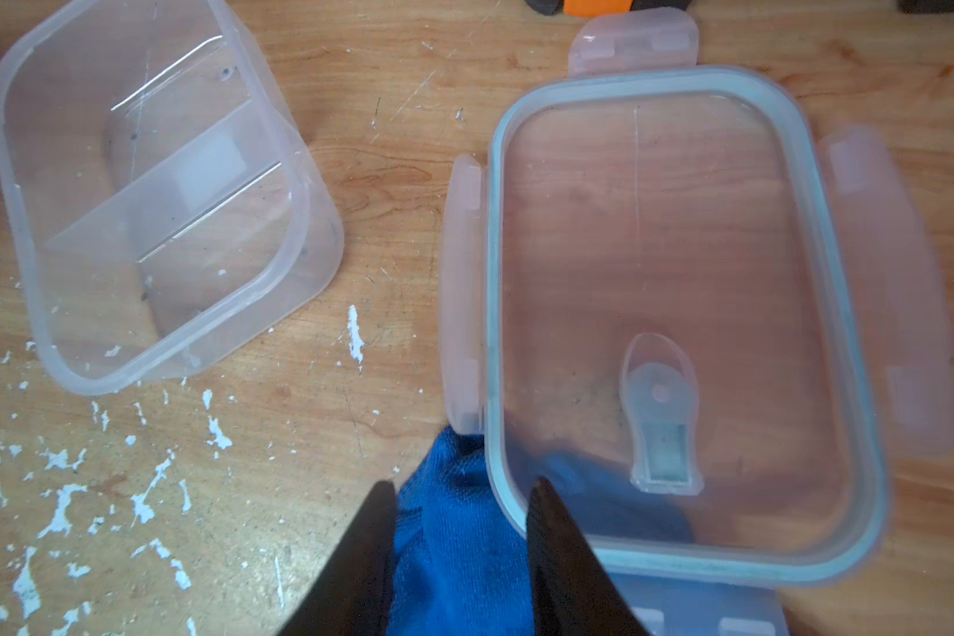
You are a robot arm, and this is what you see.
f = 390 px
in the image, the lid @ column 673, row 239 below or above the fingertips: above
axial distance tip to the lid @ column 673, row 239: 11.6 centimetres
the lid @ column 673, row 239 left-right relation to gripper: right
